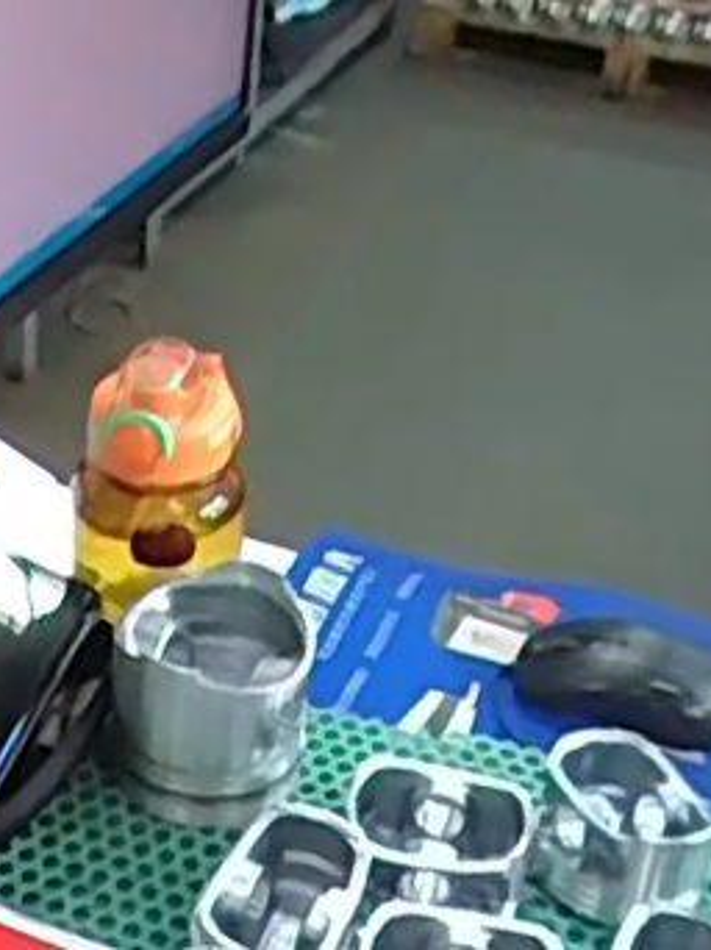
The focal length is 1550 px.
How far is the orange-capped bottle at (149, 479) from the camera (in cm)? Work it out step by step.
Opposite edges: (158, 335), (158, 584)
Real size ≈ 12.4 cm
Apparent size = 584 − 335 = 249 px
Distance = focal length × real size / apparent size = 1550 × 12.4 / 249 = 77.2 cm
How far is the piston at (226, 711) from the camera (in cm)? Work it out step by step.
Opposite edges: (228, 562), (228, 828)
Real size ≈ 12.2 cm
Apparent size = 828 − 562 = 266 px
Distance = focal length × real size / apparent size = 1550 × 12.2 / 266 = 71.1 cm
